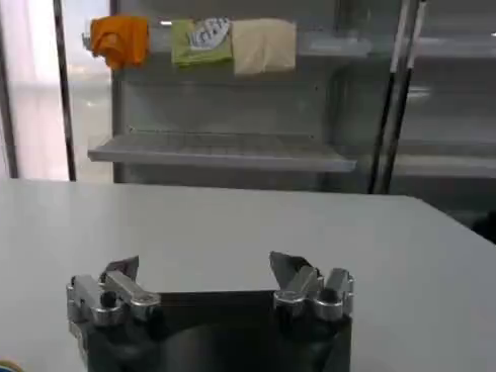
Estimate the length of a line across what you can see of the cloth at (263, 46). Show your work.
True span ~ 18.8 cm
Endpoints: (233, 46), (296, 46)
Apparent span = 296 - 233 = 63 px
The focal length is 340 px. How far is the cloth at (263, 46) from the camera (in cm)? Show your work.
Distance = focal length * true span / apparent span = 340 * 18.8 / 63 = 101.5 cm
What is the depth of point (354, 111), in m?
1.152
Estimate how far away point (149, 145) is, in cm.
125.6
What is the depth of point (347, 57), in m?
1.028
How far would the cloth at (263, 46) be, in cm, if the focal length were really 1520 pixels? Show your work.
Distance = focal length * true span / apparent span = 1520 * 18.8 / 63 = 453.6 cm
